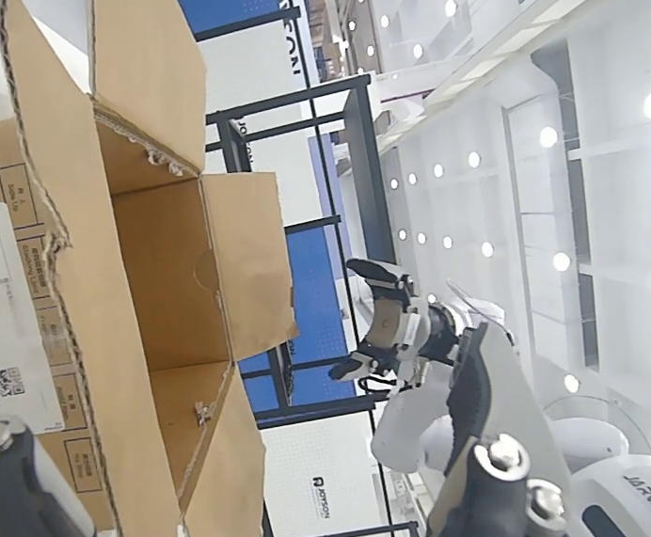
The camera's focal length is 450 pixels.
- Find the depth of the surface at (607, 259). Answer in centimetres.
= 502.4
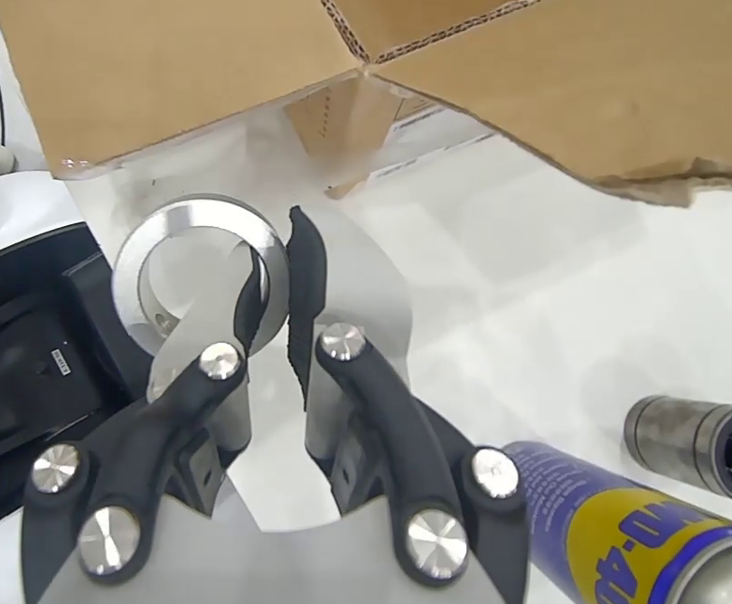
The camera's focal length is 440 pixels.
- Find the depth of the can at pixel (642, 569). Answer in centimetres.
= 17.9
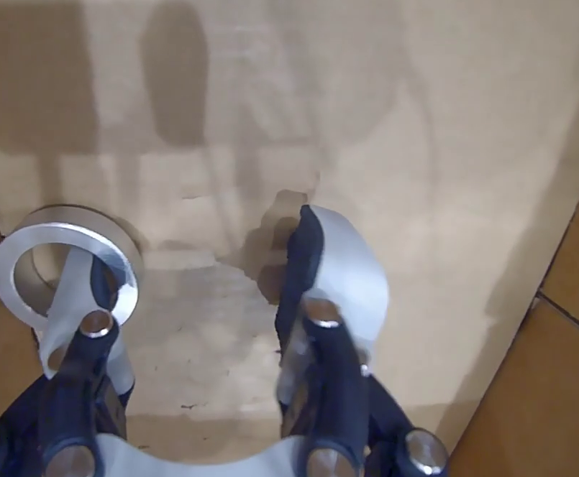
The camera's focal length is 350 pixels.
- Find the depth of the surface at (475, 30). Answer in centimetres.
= 10.7
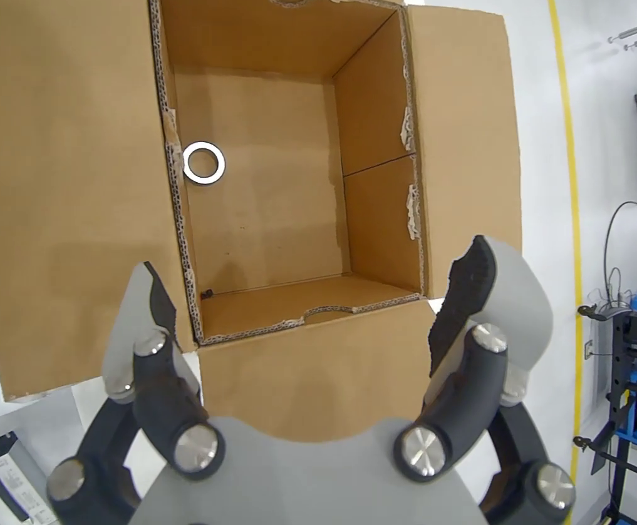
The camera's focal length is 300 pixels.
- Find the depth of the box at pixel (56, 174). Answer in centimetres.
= 18.3
